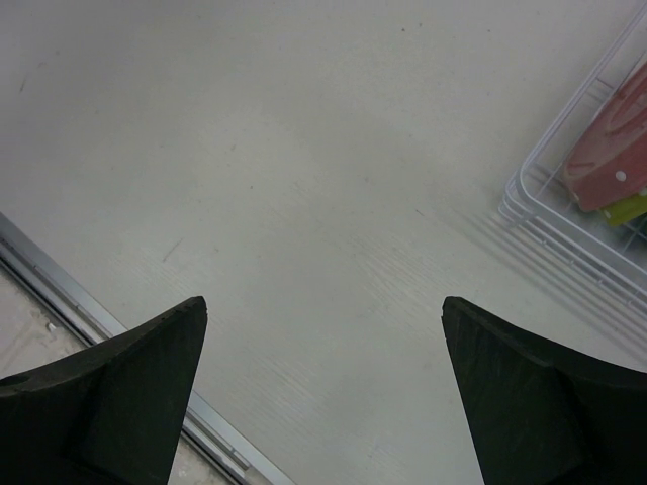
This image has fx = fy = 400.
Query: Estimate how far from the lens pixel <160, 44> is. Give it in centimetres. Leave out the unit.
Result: 44.0
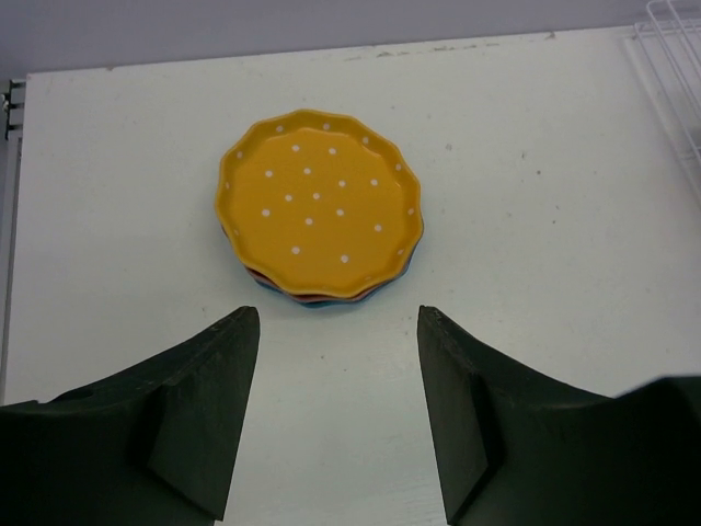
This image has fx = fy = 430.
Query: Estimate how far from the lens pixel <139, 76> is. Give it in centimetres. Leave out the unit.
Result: 48.9
